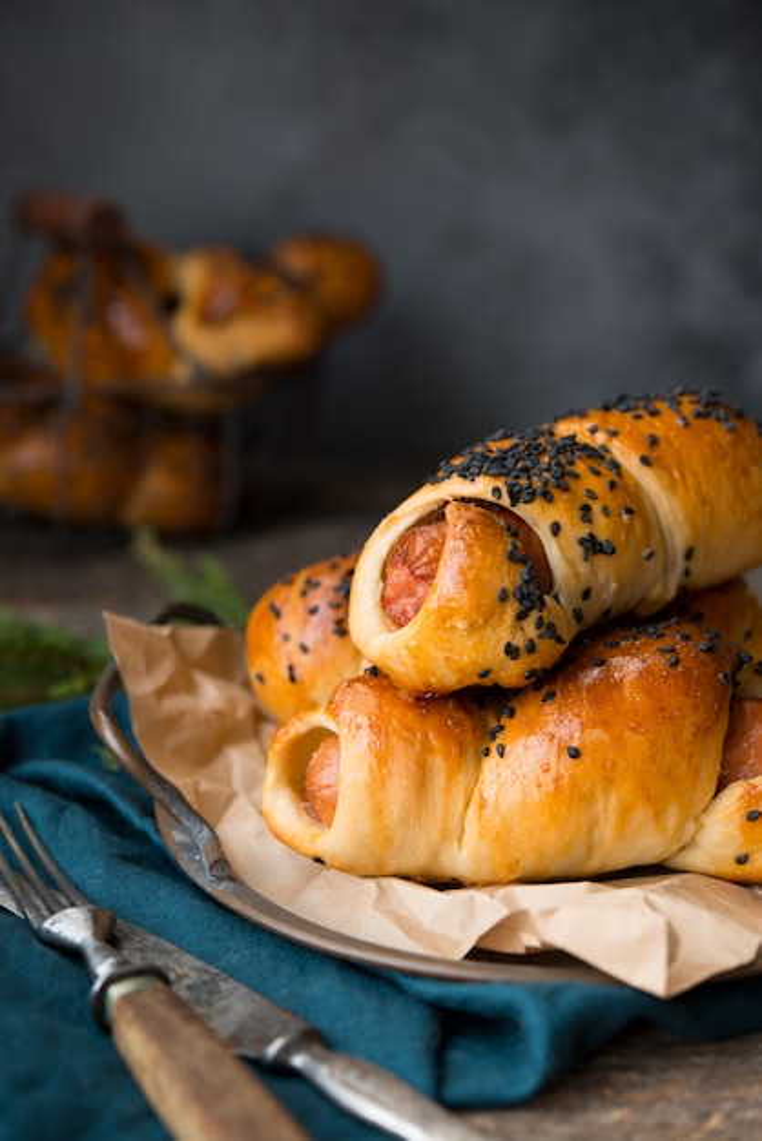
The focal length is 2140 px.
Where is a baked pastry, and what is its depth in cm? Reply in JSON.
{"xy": [301, 638], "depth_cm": 47.8}
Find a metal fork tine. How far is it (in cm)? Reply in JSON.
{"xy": [50, 861], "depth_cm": 44.2}
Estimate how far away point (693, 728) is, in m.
0.420
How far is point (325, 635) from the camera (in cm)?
47.6
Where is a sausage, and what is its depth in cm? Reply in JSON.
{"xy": [427, 558], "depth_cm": 43.2}
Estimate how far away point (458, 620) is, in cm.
41.9
